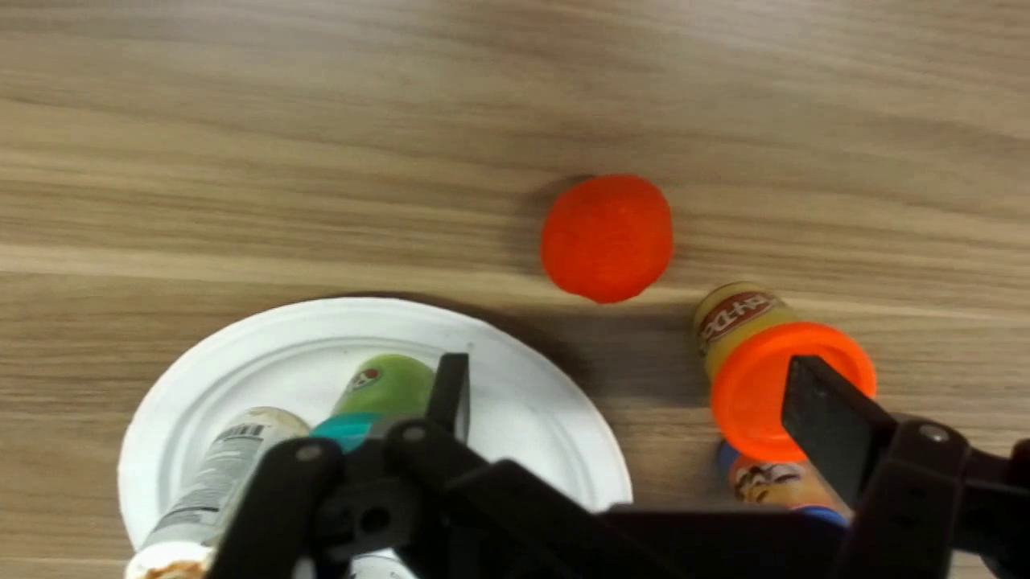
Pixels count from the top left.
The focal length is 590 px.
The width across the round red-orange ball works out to 4.2 cm.
